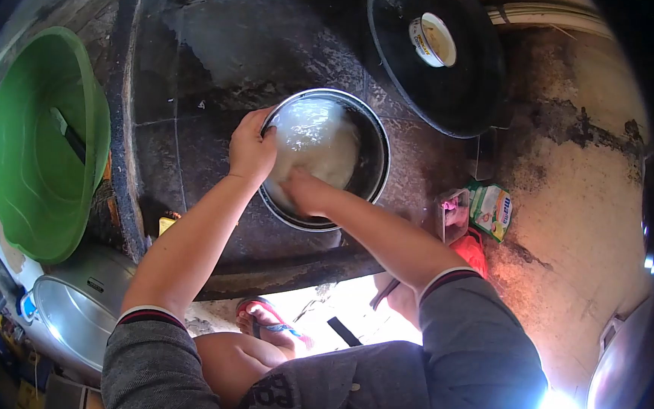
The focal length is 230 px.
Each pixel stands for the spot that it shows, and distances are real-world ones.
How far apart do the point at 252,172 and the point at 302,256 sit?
0.328 metres

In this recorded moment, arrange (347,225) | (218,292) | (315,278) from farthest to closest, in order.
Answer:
1. (315,278)
2. (218,292)
3. (347,225)

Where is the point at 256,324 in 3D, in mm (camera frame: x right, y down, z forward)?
(-155, 271, 454)

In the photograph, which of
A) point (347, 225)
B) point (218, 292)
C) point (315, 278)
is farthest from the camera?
point (315, 278)

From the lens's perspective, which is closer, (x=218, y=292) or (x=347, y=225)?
(x=347, y=225)

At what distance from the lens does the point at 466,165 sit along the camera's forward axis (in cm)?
63.8

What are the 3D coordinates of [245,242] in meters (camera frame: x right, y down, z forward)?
(-0.184, 0.085, 0.502)

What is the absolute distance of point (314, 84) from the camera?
436 millimetres

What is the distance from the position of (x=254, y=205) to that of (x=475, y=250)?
684mm

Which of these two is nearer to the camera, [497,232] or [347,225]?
[347,225]

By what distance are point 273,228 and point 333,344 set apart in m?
0.390

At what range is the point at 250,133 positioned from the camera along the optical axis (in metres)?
0.290

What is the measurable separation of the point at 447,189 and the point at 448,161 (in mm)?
94

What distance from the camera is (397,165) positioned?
1.869 ft

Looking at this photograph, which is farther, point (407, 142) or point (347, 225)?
point (407, 142)

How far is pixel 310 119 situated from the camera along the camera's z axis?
15.92 inches

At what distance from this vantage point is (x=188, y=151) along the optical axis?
0.395m

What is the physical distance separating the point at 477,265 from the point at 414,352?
2.126 ft

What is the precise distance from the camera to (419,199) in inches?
25.13

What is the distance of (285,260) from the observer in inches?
21.86

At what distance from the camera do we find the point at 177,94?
34.8 centimetres

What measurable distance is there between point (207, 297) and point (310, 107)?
46.0 centimetres

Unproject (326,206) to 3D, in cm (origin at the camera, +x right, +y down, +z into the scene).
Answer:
(-0.1, 0.3, 35.9)
